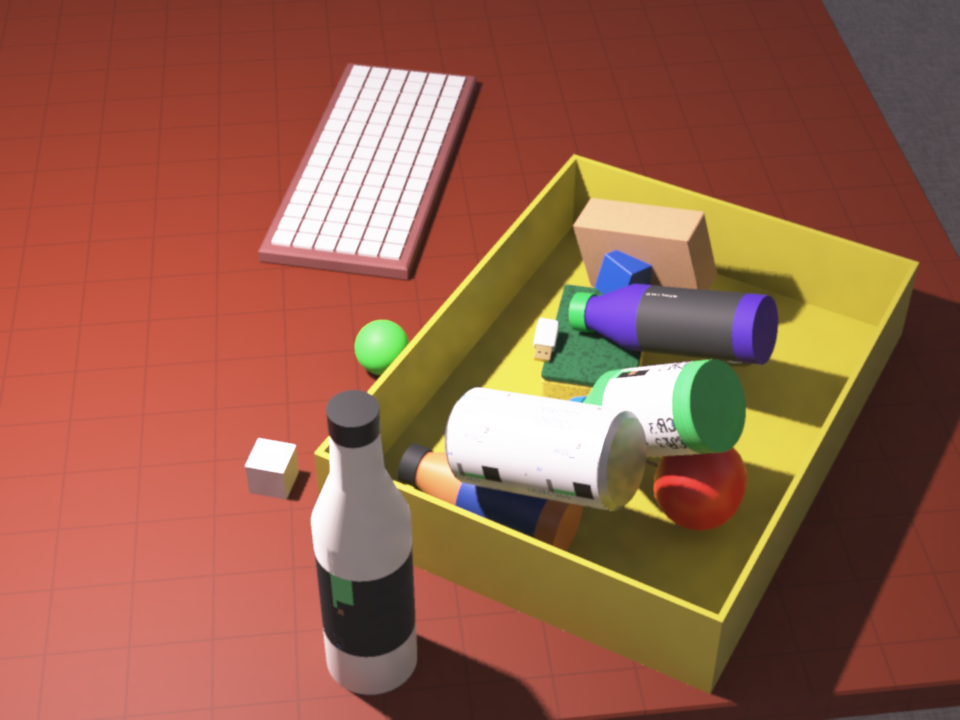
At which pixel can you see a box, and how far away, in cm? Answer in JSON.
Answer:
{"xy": [648, 241], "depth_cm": 121.9}

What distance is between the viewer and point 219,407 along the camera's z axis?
122.1cm

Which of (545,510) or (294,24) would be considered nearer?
(545,510)

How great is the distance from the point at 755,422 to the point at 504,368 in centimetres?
20.0

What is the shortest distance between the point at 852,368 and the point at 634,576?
0.925ft

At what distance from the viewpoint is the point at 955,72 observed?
9.991 feet

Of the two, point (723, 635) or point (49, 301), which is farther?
point (49, 301)

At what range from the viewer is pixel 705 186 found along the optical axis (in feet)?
4.691

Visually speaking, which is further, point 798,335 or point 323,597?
point 798,335

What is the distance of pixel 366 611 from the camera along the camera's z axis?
3.172 feet

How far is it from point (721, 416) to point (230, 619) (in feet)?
1.176

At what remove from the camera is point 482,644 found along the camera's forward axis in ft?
3.460

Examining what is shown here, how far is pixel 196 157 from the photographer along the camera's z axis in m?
1.463

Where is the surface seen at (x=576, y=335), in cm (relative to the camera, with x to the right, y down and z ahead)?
(7.5, -1.9, 122.9)

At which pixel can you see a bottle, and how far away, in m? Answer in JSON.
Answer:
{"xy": [678, 405], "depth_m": 1.037}

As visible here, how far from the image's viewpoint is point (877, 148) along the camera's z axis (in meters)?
1.473

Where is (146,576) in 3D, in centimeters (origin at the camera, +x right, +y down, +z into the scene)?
(-23.2, 15.0, 109.8)

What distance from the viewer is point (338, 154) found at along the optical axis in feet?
4.716

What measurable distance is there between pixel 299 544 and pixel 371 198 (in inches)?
15.19
